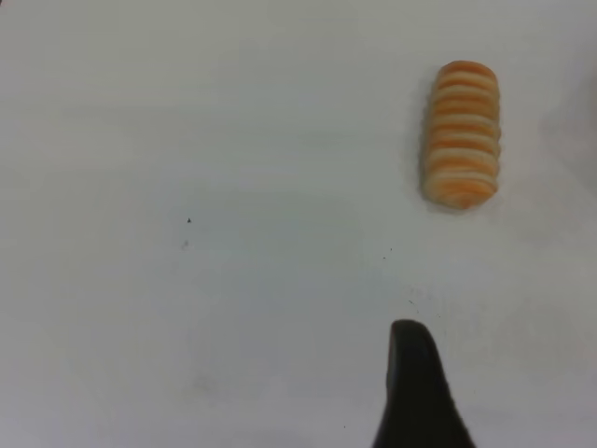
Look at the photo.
The camera depth at the bread located at <462, 133> is 49 centimetres.
The camera depth at pixel <242, 221> is 48 centimetres.
The camera depth at pixel <173, 356> is 43 centimetres.
